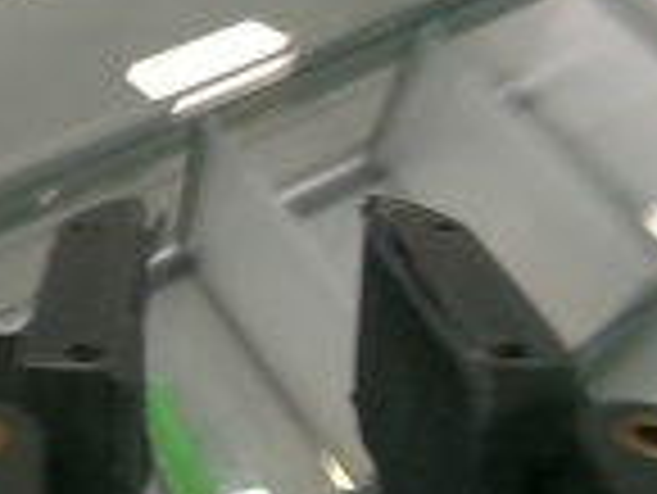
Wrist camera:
* **nearer of pixel (301, 101) and pixel (192, 88):** Pixel (301, 101).
* **nearer of pixel (636, 174) and pixel (219, 147):** Pixel (219, 147).
* **pixel (550, 265) depth value:** 18.9 centimeters.
* **distance camera to pixel (337, 70):** 18.5 centimeters.
* **depth to pixel (15, 111):** 20.0 centimeters.
